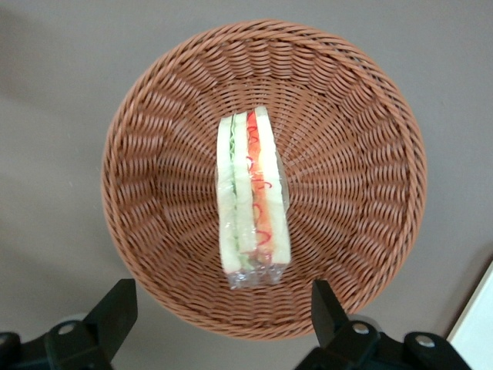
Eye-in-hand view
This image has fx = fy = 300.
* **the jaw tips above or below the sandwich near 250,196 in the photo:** Below
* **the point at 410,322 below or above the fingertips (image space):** Below
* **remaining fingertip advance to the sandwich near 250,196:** 6 centimetres
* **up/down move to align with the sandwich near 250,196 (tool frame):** Up 4 centimetres
